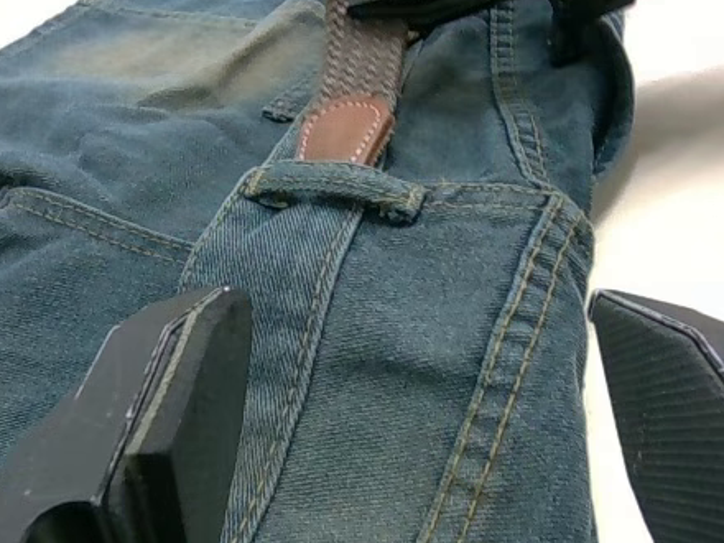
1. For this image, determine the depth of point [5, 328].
0.213 metres.
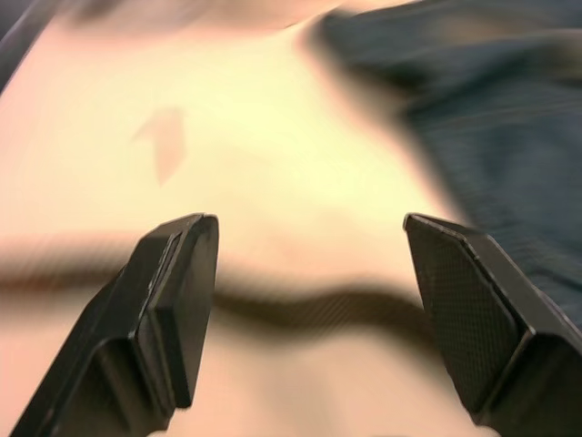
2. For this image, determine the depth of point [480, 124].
0.220 metres.
